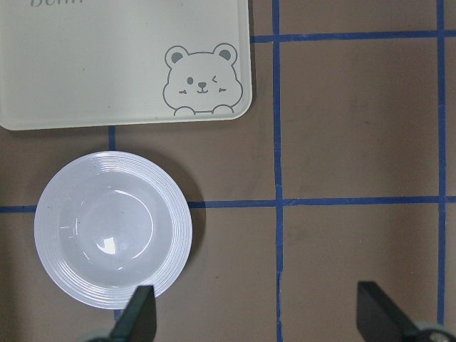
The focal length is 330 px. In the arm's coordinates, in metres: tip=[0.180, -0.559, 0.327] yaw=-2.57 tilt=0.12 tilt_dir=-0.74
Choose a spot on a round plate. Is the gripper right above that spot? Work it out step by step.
Round plate: at (112, 221)
Where the gripper would land: (245, 215)
Offset right in the picture ≈ -0.194 m
Offset up in the picture ≈ -0.005 m
Picture right, in the arm's axes = (cos(yaw), sin(yaw)) = (cos(-2.57), sin(-2.57)) = (-0.841, -0.541)
Picture up, in the arm's axes = (-sin(yaw), cos(yaw)) = (0.541, -0.841)
Move = offset right × picture right + offset up × picture up = -0.194 × (-0.841, -0.541) + (-0.005) × (0.541, -0.841) = (0.160, 0.109) m
Target = tip + move = (0.180, -0.559) + (0.160, 0.109) = (0.340, -0.450) m
Length of the move = √(0.160² + 0.109²) = 0.194 m
Lined up (within 0.02 m)? 0.194 ≥ 0.02, so no
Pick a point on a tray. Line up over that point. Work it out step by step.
Tray: at (84, 62)
Where the gripper would land: (245, 215)
Offset right in the picture ≈ -0.230 m
Offset up in the picture ≈ 0.226 m
Picture right, in the arm's axes = (cos(yaw), sin(yaw)) = (cos(-2.57), sin(-2.57)) = (-0.841, -0.541)
Picture up, in the arm's axes = (-sin(yaw), cos(yaw)) = (0.541, -0.841)
Move = offset right × picture right + offset up × picture up = -0.230 × (-0.841, -0.541) + 0.226 × (0.541, -0.841) = (0.316, -0.066) m
Target = tip + move = (0.180, -0.559) + (0.316, -0.066) = (0.496, -0.625) m
Length of the move = √(0.316² + (-0.066)²) = 0.323 m
Lined up to begin with (within 0.02 m)? 0.323 ≥ 0.02, so no
